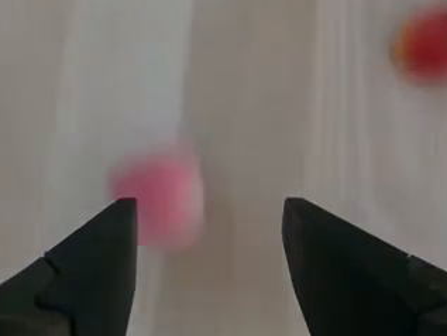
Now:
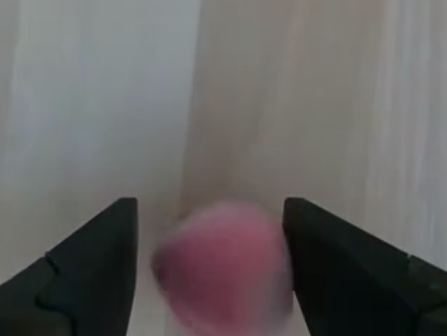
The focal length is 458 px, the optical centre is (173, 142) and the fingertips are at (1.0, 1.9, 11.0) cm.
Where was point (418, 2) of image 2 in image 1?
[336, 44]
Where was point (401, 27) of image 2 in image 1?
[325, 62]
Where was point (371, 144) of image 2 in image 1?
[309, 144]
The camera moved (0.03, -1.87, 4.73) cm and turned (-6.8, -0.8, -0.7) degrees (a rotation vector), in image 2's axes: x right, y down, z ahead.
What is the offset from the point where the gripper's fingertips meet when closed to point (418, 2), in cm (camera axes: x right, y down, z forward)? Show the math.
In image 1: (336, 44)
Lens distortion: small
Corrected for the turn = (336, 44) rotated by (6.8, 0.8, 0.7) degrees = (350, -13)
Parallax in x = 350 − 418 = -68 px
Pixels from centre = 350 − 173 = 177 px
Depth = (focal length × move right − pixels from centre × move ahead) ÷ parallax = (458 × 0.03 − 177 × 4.73) ÷ (-68) = (13.74 − 837.21) ÷ (-68) = -823.47 ÷ (-68) = 12.1 cm
Right of the camera = (x − centre x) × depth ÷ focal length = (418 − 173) × 12.1 ÷ 458 = 6.5 cm
Down from the camera = (y − centre y) × depth ÷ focal length = (2 − 142) × 12.1 ÷ 458 = -3.7 cm
From the fingertips = (right, down, depth) − fingertips = (6.5, -3.7, 12.1) − (1.0, 1.9, 11.0) = (5.5, -5.6, 1.1) cm
Between the fingers? no
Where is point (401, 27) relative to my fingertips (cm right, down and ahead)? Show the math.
In image 1: (325, 62)
Lens distortion: small
Corrected for the turn = (325, 62) rotated by (6.8, 0.8, 0.7) degrees = (338, 6)
Parallax in x = 338 − 401 = -63 px
Pixels from centre = 338 − 173 = 165 px
Depth = (focal length × move right − pixels from centre × move ahead) ÷ parallax = (458 × 0.03 − 165 × 4.73) ÷ (-63) = (13.74 − 780.45) ÷ (-63) = -766.71 ÷ (-63) = 12.2 cm
Right of the camera = (x − centre x) × depth ÷ focal length = (401 − 173) × 12.2 ÷ 458 = 6.1 cm
Down from the camera = (y − centre y) × depth ÷ focal length = (27 − 142) × 12.2 ÷ 458 = -3.1 cm
From the fingertips = (right, down, depth) − fingertips = (6.1, -3.1, 12.2) − (1.0, 1.9, 11.0) = (5.1, -5.0, 1.2) cm
Between the fingers? no
